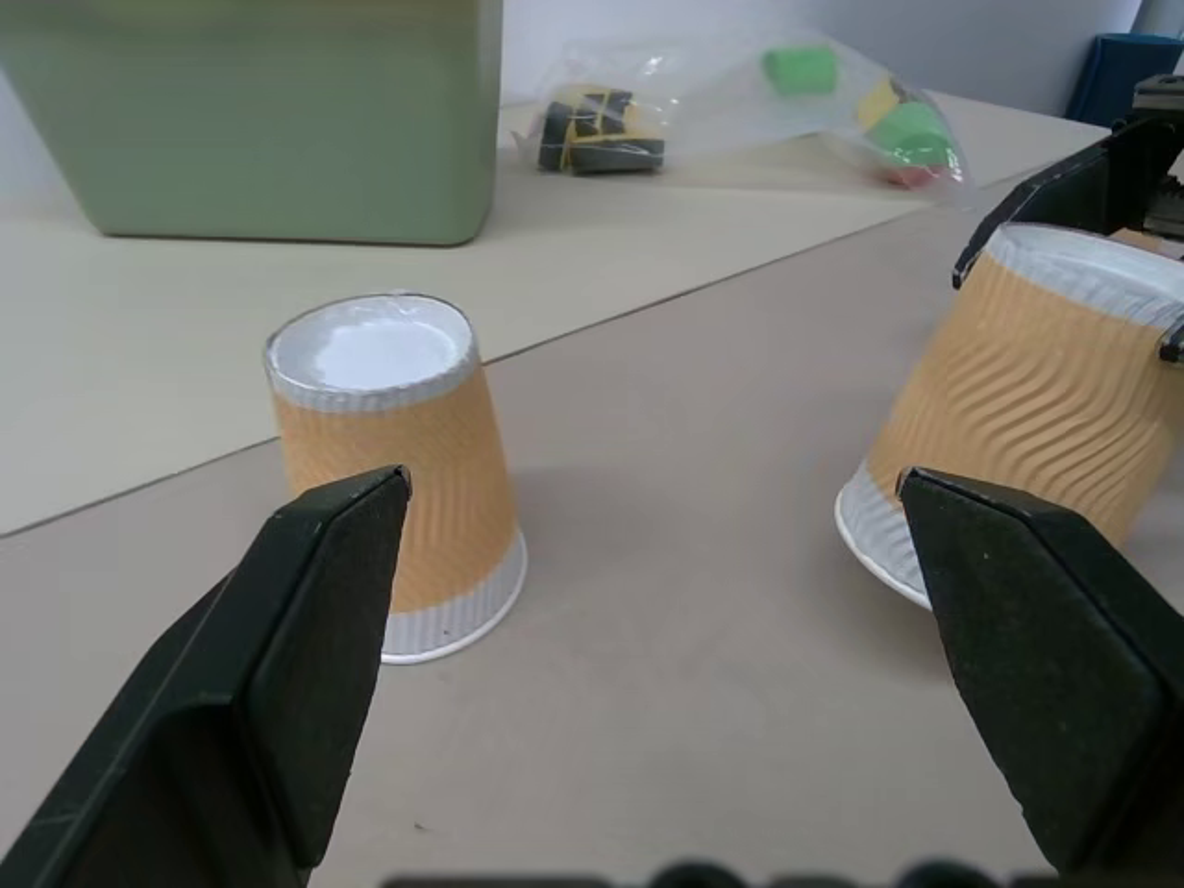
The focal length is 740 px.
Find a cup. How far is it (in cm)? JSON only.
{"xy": [376, 378], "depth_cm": 18.0}
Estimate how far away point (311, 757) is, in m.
0.068
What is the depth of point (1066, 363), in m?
0.163
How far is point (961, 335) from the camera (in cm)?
18.2
